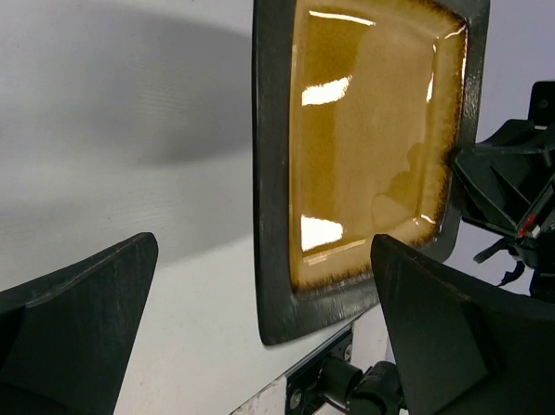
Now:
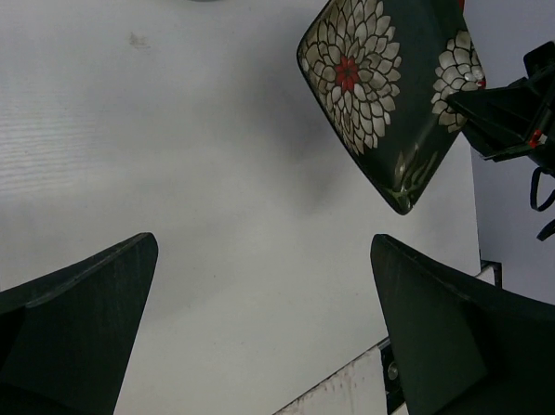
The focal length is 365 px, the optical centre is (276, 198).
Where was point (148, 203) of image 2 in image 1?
[38, 205]
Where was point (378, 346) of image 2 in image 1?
[285, 375]
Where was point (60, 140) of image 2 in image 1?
out of view
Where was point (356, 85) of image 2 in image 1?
moved
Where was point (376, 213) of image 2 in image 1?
hidden
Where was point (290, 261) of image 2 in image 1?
[212, 285]
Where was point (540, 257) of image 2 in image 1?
hidden
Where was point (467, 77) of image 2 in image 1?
moved
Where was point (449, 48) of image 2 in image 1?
moved
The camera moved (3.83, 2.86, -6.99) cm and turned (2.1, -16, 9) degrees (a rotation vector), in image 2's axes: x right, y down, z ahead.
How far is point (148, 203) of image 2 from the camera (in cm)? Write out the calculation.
In image 1: (38, 205)
Lens distortion: small
Corrected for the turn = (38, 205) rotated by (-2.1, 16, -9) degrees = (167, 242)
Shift in y = 242 - 203 = 39 px
Pixels from centre = 242 - 198 = 44 px
Depth = (focal length · move down - pixels from centre · move ahead) / shift = (365 · 2.86 - 44 · (-6.99)) / 39 = (1043.9 - (-307.56)) / 39 = 1351.46 / 39 = 34.7 cm
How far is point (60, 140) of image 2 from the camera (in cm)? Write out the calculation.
In image 1: out of view, so can't triangulate
Estimated depth ≈ 30.3 cm
